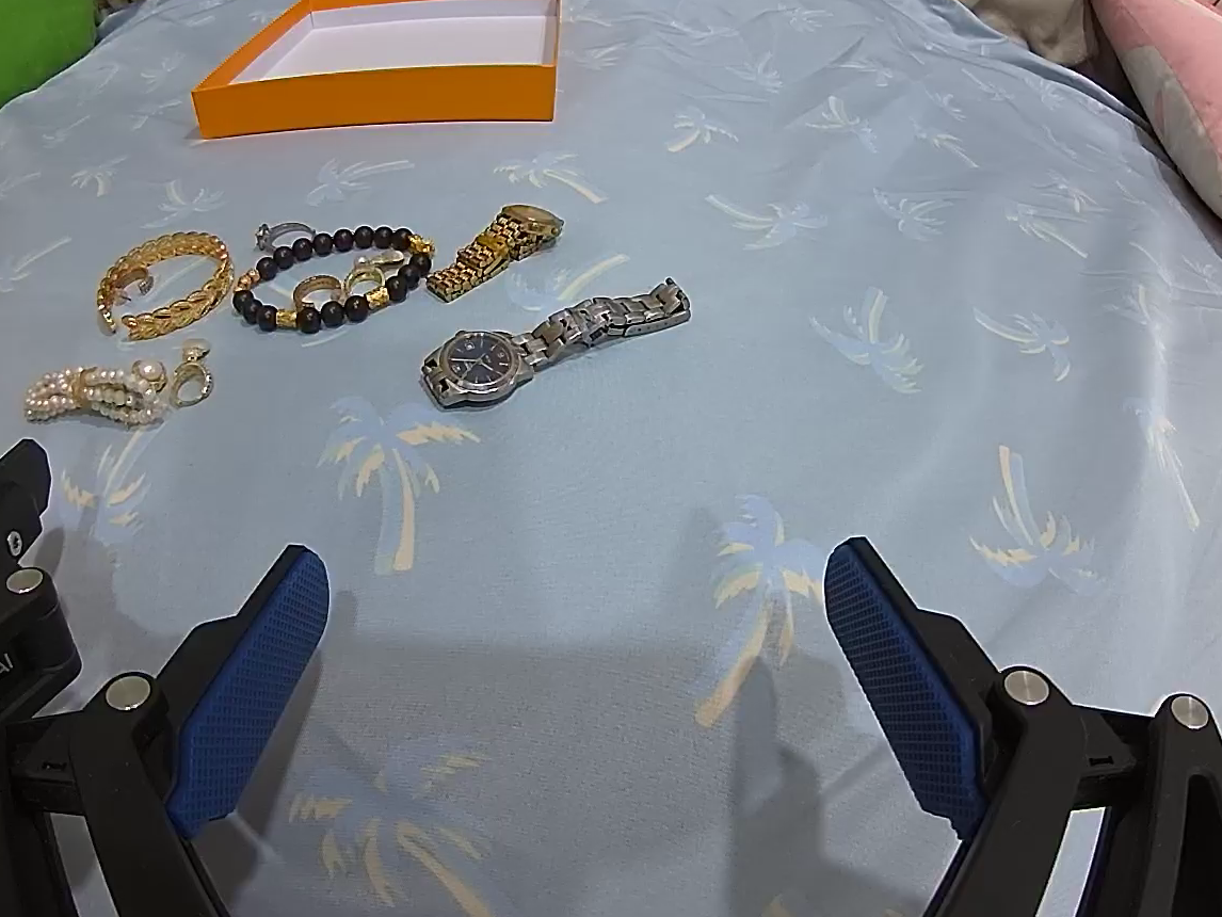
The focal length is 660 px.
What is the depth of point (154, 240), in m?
0.23
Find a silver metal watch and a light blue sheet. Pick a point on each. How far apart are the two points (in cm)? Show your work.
Silver metal watch: pixel (477, 367), depth ~ 18.6 cm
Light blue sheet: pixel (975, 338), depth ~ 21.4 cm
Gap across the image ~ 17.7 cm
Depth gap = 21.4 - 18.6 = 2.8 cm
Distance = sqrt(gap across the image**2 + depth gap**2) = sqrt(17.7**2 + 2.8**2) = 17.9 cm
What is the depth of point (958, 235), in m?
0.27
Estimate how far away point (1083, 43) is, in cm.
48.9
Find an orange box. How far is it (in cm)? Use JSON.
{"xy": [470, 49], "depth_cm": 40.7}
